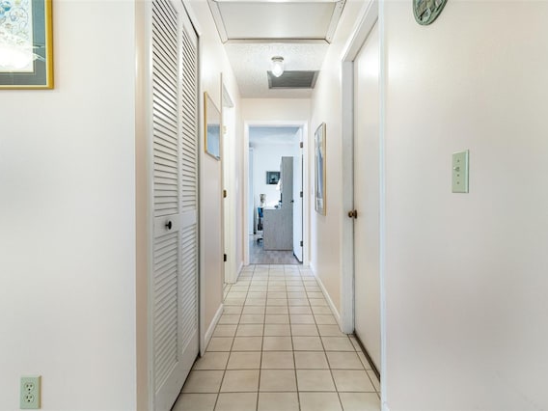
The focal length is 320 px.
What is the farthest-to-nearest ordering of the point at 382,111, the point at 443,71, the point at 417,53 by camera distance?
the point at 382,111 > the point at 417,53 > the point at 443,71

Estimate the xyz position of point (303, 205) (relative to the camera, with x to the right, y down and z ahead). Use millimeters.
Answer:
(434, 7, 4610)

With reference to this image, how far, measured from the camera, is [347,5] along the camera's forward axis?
2083 millimetres

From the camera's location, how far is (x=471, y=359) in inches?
33.2

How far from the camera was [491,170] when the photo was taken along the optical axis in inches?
29.8

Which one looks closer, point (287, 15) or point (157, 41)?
point (157, 41)

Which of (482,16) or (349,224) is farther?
(349,224)

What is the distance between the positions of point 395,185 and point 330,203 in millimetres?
1574

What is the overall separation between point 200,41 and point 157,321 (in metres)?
1.70

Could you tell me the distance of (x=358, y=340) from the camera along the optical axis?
2.23 meters

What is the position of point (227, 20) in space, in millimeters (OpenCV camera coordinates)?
(-359, -1426, 2434)

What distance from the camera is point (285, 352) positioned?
6.80 feet

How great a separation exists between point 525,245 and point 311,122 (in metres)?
3.92

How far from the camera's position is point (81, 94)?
113cm

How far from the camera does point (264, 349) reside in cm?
211

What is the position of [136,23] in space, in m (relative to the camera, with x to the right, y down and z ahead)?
(-0.49, -0.65, 1.13)

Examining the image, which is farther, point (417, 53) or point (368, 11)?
point (368, 11)

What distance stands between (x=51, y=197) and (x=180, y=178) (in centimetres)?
59

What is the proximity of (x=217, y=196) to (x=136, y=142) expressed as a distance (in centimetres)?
144

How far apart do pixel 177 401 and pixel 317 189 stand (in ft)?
8.31

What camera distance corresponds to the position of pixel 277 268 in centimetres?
444

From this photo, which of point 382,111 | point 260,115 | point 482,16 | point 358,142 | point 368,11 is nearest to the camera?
point 482,16

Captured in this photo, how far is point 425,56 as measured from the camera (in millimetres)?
1059
